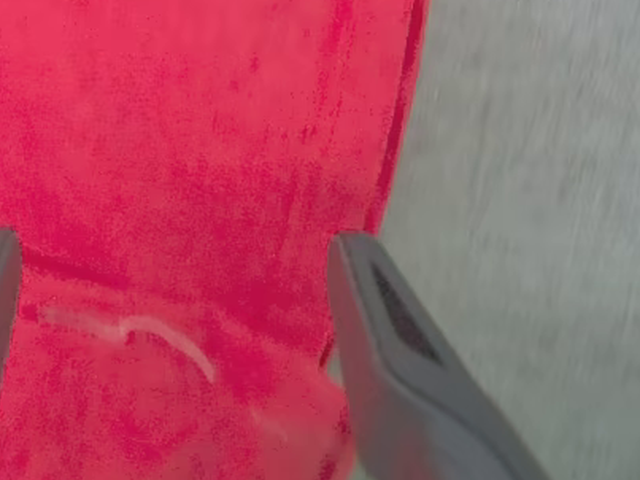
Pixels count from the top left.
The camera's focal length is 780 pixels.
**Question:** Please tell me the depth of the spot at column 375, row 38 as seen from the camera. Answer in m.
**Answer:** About 0.201 m from the camera.

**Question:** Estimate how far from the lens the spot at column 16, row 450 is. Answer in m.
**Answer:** 0.171 m, roughly.

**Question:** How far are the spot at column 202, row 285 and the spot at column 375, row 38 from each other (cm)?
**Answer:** It's about 7.6 cm.

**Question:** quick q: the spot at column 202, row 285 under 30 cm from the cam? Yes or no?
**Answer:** Yes

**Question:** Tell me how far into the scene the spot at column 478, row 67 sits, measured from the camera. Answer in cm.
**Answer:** Maybe 20.6 cm.

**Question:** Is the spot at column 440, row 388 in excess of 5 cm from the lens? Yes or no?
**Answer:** Yes

